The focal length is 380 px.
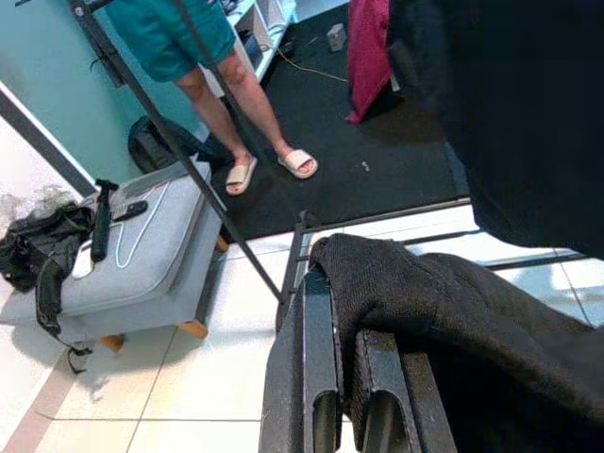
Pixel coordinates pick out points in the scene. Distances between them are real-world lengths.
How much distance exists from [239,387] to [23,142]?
989 mm

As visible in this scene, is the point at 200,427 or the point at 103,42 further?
the point at 200,427

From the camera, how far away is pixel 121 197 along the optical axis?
1.154 meters

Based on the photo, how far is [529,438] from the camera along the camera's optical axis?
0.267ft

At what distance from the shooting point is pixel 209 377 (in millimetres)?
1013

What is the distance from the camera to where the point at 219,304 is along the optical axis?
118.9cm

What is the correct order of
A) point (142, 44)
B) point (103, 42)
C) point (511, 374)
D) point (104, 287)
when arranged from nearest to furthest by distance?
point (511, 374), point (103, 42), point (104, 287), point (142, 44)

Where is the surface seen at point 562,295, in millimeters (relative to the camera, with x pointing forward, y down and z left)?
(822, 162, -567)

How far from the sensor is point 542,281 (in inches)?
33.77

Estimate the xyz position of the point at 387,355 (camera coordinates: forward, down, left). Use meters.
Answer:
(0.070, 0.025, -0.016)

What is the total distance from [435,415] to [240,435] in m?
0.944

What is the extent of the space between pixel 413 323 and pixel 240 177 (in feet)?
4.932

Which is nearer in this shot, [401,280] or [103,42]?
[401,280]

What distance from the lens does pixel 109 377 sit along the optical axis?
1.143 metres

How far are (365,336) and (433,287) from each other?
0.69 inches

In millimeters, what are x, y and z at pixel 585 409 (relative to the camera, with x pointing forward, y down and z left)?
(76, 38, -57)

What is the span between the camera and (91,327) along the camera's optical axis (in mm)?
1001

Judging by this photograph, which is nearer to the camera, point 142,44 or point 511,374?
point 511,374

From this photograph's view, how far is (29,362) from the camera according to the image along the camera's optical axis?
1082mm

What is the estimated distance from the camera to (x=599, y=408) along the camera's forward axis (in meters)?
0.075

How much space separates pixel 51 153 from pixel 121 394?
2.616 feet

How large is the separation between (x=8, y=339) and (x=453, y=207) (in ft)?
4.244

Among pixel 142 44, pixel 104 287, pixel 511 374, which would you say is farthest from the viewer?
pixel 142 44
